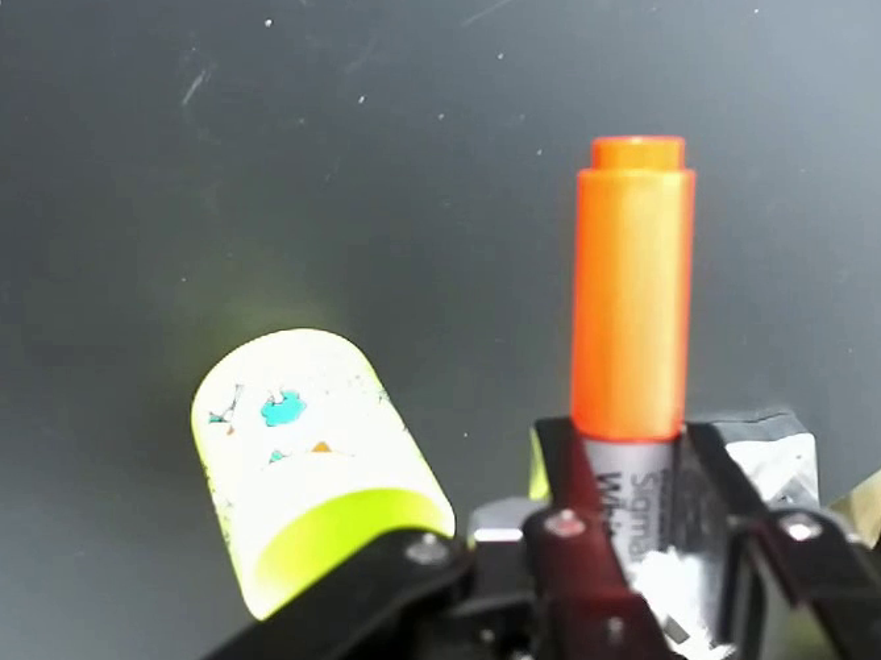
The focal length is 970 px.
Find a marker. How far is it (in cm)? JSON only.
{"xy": [638, 181], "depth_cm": 15.1}
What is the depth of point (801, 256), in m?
0.517
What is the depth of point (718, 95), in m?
0.422
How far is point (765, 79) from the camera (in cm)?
42.8
